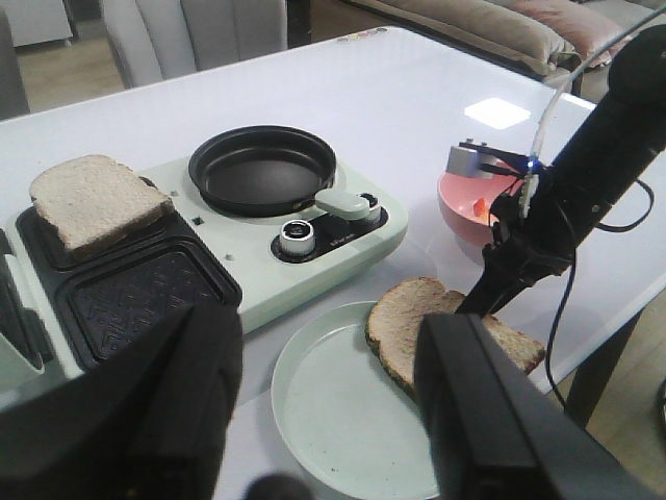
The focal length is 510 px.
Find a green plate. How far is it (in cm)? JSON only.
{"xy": [350, 426], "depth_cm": 41.6}
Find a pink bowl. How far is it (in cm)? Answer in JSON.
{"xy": [459, 192], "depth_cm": 63.0}
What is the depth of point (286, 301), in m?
0.469
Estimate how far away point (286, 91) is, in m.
0.912
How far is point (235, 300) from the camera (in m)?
0.445
